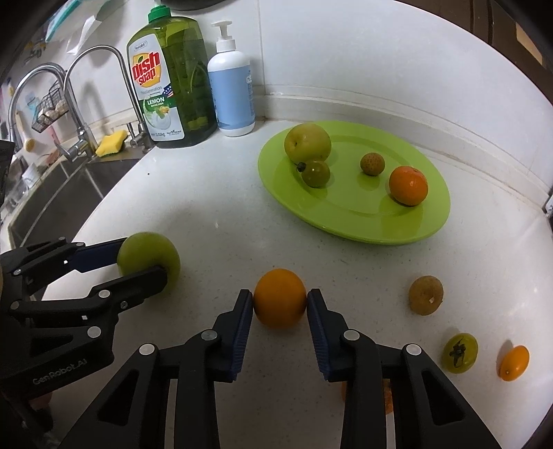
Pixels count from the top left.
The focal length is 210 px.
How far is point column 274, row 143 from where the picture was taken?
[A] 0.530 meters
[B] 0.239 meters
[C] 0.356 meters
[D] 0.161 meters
B
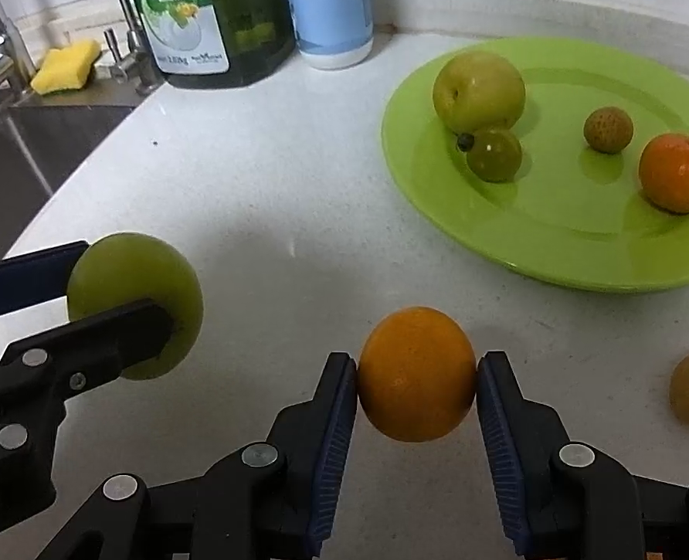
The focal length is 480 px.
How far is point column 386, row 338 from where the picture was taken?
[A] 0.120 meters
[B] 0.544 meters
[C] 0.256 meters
A
